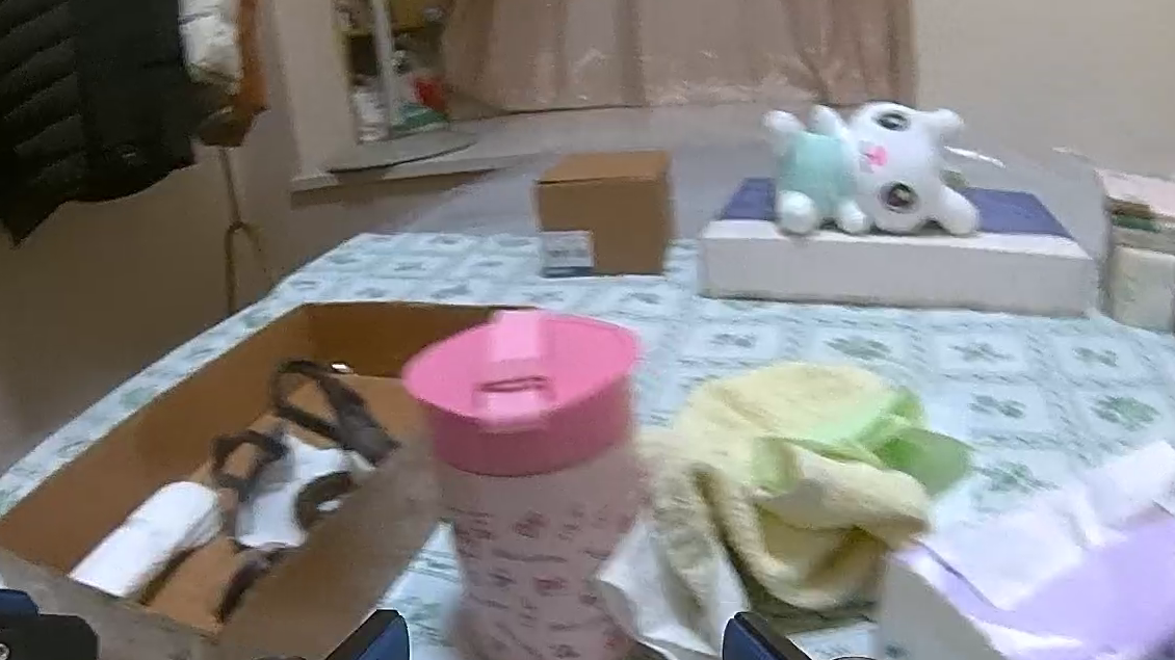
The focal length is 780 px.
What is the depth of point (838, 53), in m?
1.887
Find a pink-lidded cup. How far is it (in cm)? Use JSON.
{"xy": [524, 399], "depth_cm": 26.2}
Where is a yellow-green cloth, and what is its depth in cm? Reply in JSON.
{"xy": [813, 469], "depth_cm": 29.7}
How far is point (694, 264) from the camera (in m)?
0.788
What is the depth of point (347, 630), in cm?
35.5
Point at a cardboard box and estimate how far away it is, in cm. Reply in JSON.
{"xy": [605, 207], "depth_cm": 75.3}
